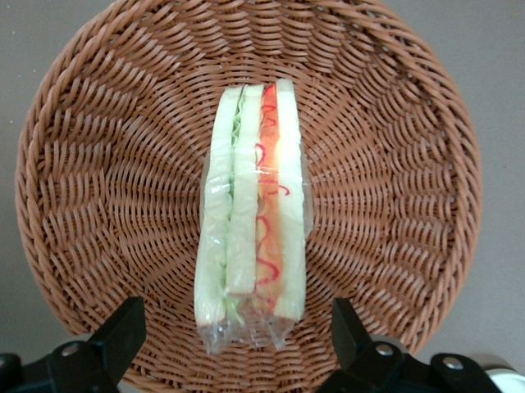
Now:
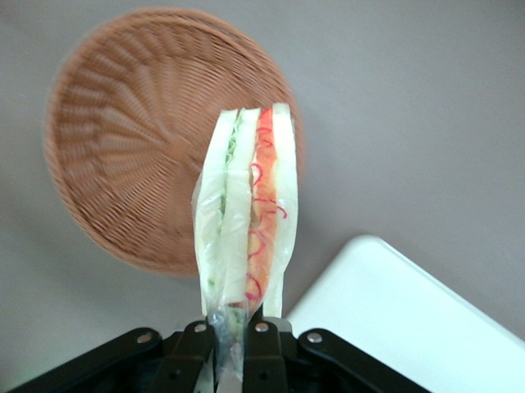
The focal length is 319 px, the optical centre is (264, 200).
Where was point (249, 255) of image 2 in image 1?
moved
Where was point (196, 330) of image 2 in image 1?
on the gripper
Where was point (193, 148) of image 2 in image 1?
hidden
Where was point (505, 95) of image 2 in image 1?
out of view
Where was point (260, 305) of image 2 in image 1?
moved
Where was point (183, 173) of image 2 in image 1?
hidden
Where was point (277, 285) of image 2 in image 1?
moved
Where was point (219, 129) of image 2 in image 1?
moved
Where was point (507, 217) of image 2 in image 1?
out of view
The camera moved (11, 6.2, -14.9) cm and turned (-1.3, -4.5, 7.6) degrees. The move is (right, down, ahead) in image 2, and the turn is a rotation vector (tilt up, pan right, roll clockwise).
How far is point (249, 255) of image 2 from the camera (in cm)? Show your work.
Same point in image 1: it moved, so can't triangulate
Depth ≈ 13.1 cm
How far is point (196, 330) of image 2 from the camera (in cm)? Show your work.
Same point in image 1: it moves with the camera, so can't triangulate
Depth ≈ 11.5 cm
